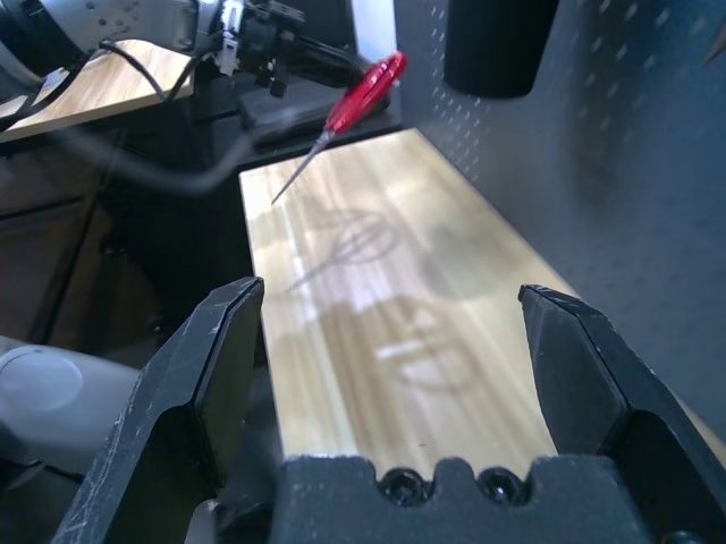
What's the distance to the surface at [533, 109] from the camera position?
[A] 402 mm
[B] 114 mm
[C] 214 mm
[A] 402 mm
Which of the surface at [444, 110] or the surface at [634, 413] is the shorter distance from the camera?
[A] the surface at [634, 413]
[B] the surface at [444, 110]
[A] the surface at [634, 413]
the camera and the surface at [420, 408] more than 200 mm apart?
[A] Yes
[B] No
[A] Yes
i need the depth for the surface at [95, 316]
[A] 2287 mm
[B] 1410 mm
[B] 1410 mm
